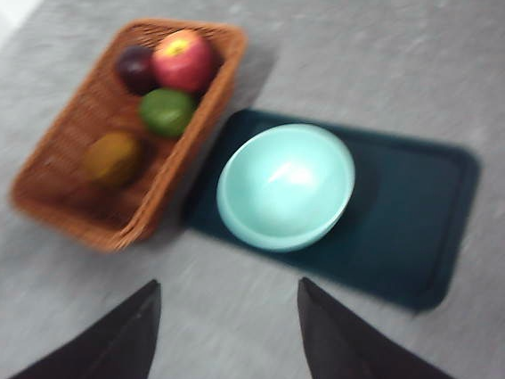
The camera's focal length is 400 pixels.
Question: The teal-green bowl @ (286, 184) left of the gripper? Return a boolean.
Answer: false

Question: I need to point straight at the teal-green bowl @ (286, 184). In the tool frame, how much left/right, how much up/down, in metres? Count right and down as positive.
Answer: (0.062, 0.068)

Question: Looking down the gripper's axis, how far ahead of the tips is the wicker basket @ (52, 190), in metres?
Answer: 0.364

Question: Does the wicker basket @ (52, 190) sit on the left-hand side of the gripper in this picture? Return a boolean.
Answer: true

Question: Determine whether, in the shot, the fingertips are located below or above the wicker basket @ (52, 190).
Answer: below

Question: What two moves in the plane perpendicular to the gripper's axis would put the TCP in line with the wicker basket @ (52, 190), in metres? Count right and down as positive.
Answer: (-0.215, 0.102)

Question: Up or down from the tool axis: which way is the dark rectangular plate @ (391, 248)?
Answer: down

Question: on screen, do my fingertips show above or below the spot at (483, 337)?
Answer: above

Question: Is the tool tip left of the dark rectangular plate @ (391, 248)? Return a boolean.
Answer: true

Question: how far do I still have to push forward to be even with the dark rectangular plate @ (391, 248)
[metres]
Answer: 0.218

